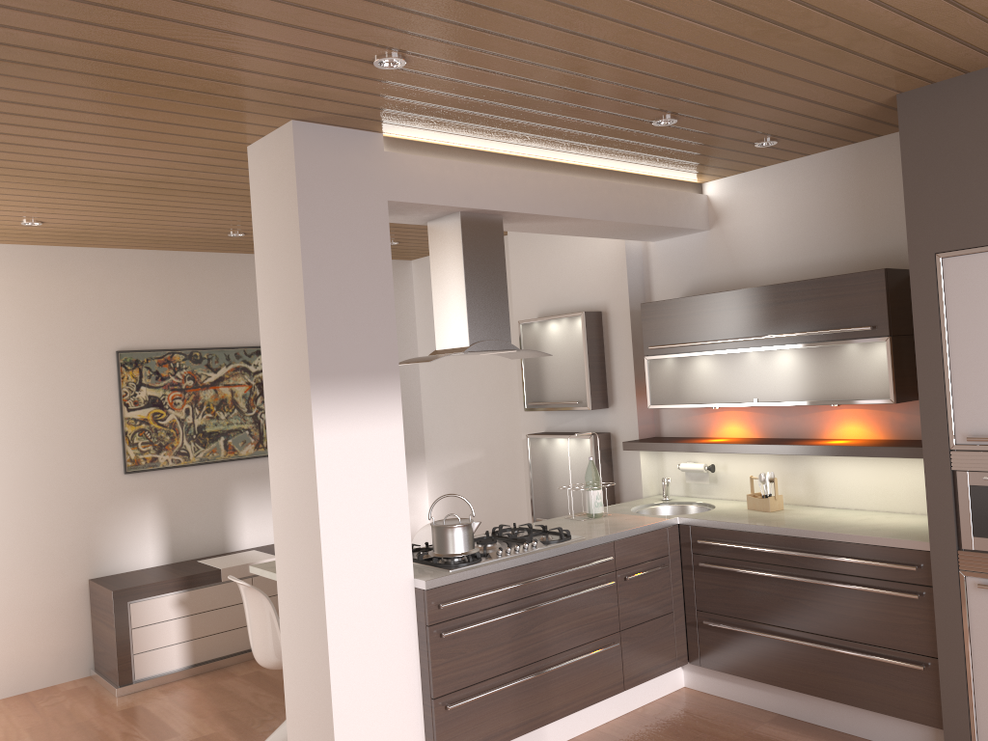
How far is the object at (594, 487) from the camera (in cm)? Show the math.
Edges: (592, 456), (594, 518)
Actual span: about 32.9 cm
Apparent span = sqrt((594 - 592)^2 + (518 - 456)^2) = 62 px
Focal length: about 860 px
Depth = focal length * actual span / apparent span = 860 * 32.9 / 62 = 456.4 cm
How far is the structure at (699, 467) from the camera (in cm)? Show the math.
Edges: (677, 466), (715, 467)
Actual span: about 21.4 cm
Apparent span = sqrt((715 - 677)^2 + (467 - 466)^2) = 38 px
Depth = focal length * actual span / apparent span = 860 * 21.4 / 38 = 484.3 cm
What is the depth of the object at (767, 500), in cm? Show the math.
Edges: (746, 496), (782, 496)
Actual span: about 18.9 cm
Apparent span = 782 - 746 = 36 px
Depth = focal length * actual span / apparent span = 860 * 18.9 / 36 = 451.5 cm
